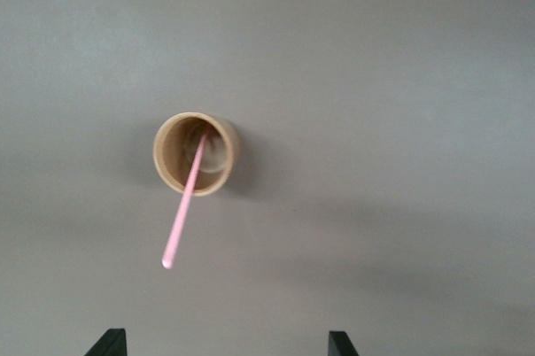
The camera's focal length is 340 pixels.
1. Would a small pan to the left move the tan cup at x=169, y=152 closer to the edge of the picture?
No.
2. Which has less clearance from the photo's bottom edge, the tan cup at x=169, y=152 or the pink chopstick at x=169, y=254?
The pink chopstick.
